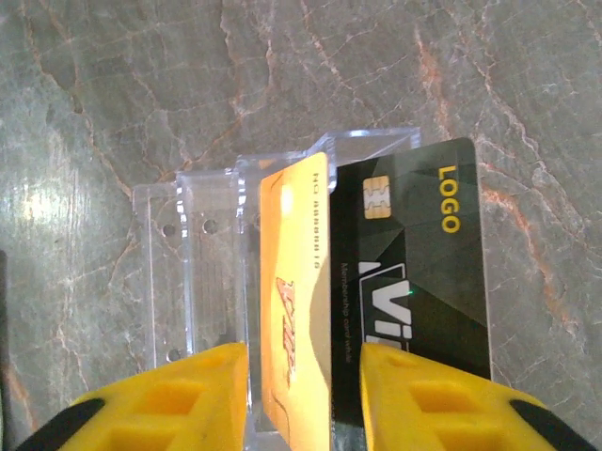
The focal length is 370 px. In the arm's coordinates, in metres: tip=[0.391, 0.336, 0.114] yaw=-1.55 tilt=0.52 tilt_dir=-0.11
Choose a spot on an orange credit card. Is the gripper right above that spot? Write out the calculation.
Orange credit card: at (293, 194)
Spot straight below the gripper: (302, 347)
Offset right in the image ≈ -0.002 m
Offset up in the image ≈ 0.045 m
Image right, in the arm's axes = (cos(yaw), sin(yaw)) = (cos(-1.55), sin(-1.55)) = (0.021, -1.000)
Image up, in the arm's axes = (-sin(yaw), cos(yaw)) = (1.000, 0.021)
Move = offset right * image right + offset up * image up = -0.002 * (0.021, -1.000) + 0.045 * (1.000, 0.021) = (0.045, 0.003) m
New position = tip + move = (0.391, 0.336) + (0.045, 0.003) = (0.436, 0.339) m
Length of the move = sqrt(0.045^2 + 0.003^2) = 0.045 m
Lined up (within 0.02 m)? 0.045 >= 0.02, so no
